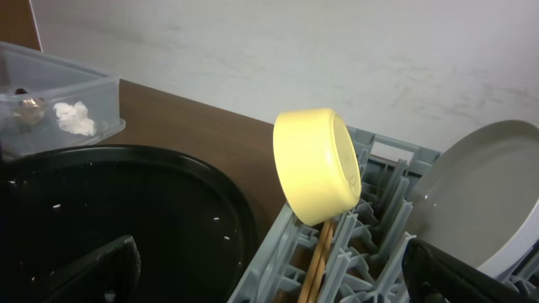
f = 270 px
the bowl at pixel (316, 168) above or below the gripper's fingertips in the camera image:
above
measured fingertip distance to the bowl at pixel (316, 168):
12.5 centimeters
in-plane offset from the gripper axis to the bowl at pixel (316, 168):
right by 3.7 centimeters, down by 3.0 centimeters
